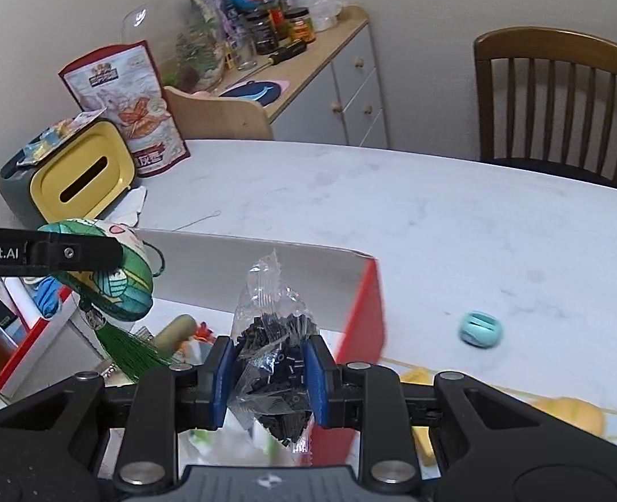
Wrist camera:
Where along the depth axis is the spot at pixel x=524, y=15, counting from the camera? Answer: 855 mm, roughly.
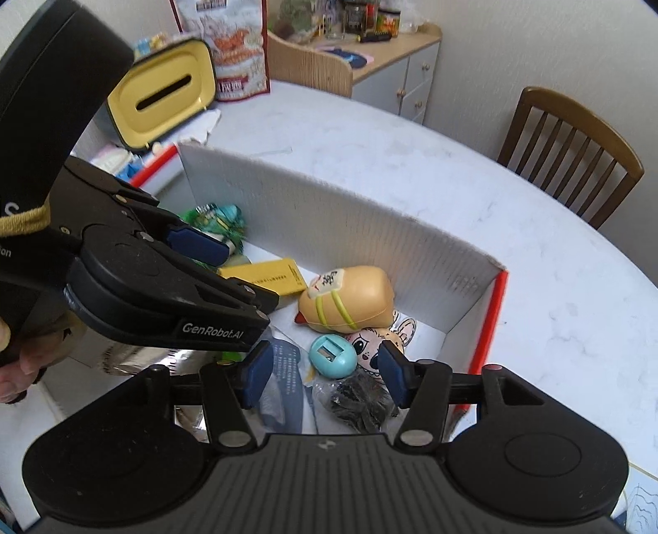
Where along the depth axis is the spot at pixel x=296, y=387, counting from the camera? Answer: 188 mm, roughly.
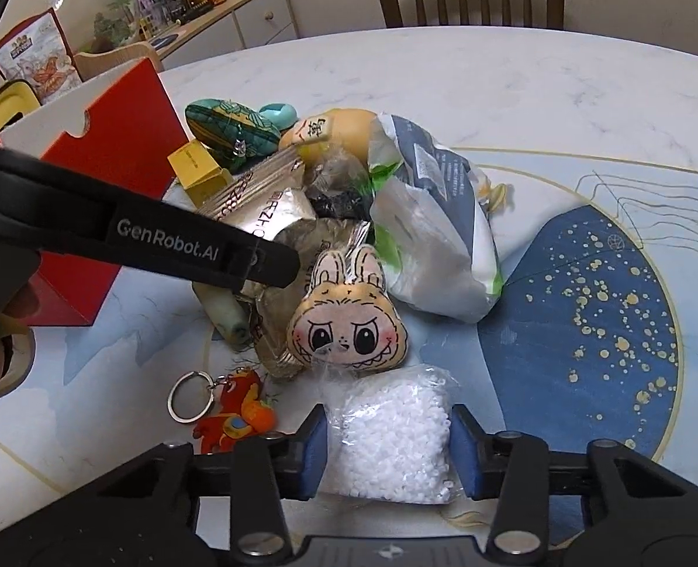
Where along the depth axis is the spot at pixel x=676, y=77, counting from the camera? Answer: 329 mm, roughly.
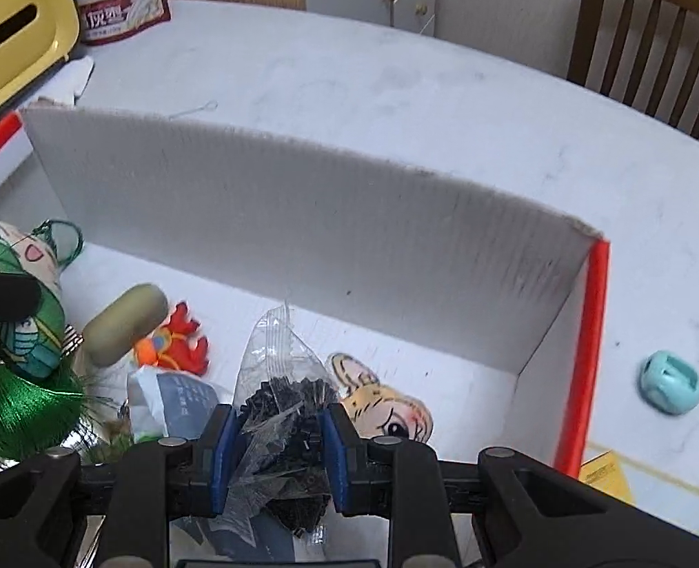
Where along the depth axis is the spot at pixel x=62, y=216, counting from the camera? Answer: 275 mm, roughly.
